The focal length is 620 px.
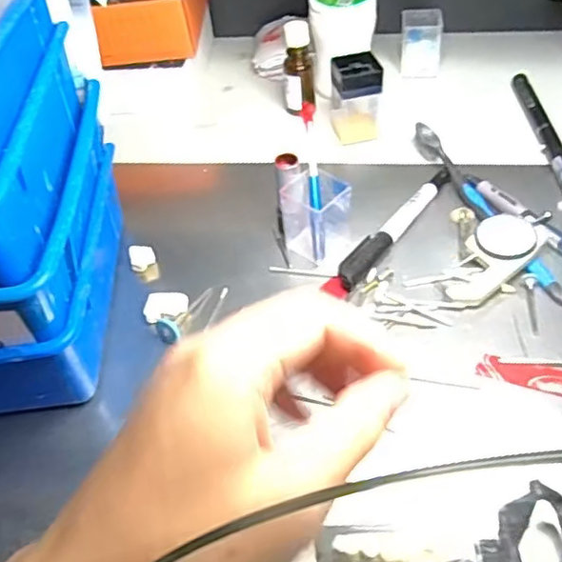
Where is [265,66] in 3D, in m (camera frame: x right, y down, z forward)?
(-0.014, -0.197, 0.568)

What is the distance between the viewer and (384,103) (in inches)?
22.86

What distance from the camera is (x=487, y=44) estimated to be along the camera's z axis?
1.953ft

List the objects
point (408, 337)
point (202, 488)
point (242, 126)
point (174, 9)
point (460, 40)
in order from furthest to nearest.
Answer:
point (460, 40) > point (242, 126) > point (174, 9) > point (408, 337) > point (202, 488)

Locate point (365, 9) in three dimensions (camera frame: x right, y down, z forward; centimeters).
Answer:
(6.7, -21.5, 48.6)

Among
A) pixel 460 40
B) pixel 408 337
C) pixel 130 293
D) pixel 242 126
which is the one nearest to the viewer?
pixel 408 337

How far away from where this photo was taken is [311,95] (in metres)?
0.53

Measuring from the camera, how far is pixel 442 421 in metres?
0.32

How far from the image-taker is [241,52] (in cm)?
61.1

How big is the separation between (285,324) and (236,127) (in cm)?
36.8

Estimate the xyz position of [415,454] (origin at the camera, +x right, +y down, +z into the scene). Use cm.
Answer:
(6.7, 8.7, 30.7)

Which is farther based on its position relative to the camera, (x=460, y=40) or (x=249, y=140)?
(x=460, y=40)

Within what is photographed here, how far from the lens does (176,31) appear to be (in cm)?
50.5

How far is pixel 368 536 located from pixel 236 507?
0.11 metres

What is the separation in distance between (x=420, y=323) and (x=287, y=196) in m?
0.11

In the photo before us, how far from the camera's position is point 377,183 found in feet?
2.09

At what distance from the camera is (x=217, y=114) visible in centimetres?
55.0

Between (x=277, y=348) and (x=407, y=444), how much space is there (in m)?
0.14

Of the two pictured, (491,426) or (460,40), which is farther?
(460,40)

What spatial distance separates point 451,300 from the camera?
0.37 meters

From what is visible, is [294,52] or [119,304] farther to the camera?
[294,52]

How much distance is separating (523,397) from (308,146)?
28.6 centimetres

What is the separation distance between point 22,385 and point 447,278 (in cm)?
25.2
